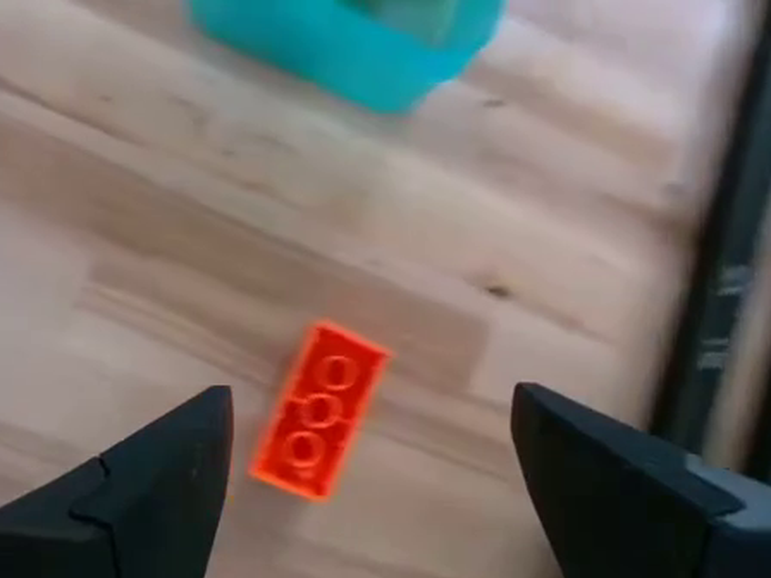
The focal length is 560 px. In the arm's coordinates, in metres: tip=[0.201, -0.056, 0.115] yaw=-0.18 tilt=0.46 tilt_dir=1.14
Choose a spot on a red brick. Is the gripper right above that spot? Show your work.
Red brick: at (317, 413)
Where the gripper would land: (320, 381)
Offset right in the picture ≈ -0.001 m
Offset up in the picture ≈ -0.012 m
Picture right, in the arm's axes = (cos(yaw), sin(yaw)) = (cos(-0.18), sin(-0.18)) = (0.984, -0.179)
Picture up, in the arm's axes = (-sin(yaw), cos(yaw)) = (0.179, 0.984)
Move = offset right * picture right + offset up * picture up = -0.001 * (0.984, -0.179) + (-0.012) * (0.179, 0.984) = (-0.003, -0.012) m
New position = tip + move = (0.201, -0.056) + (-0.003, -0.012) = (0.198, -0.068) m
Length of the move = sqrt((-0.003)^2 + (-0.012)^2) = 0.012 m
Lined up (within 0.02 m)? 0.012 < 0.02, so yes
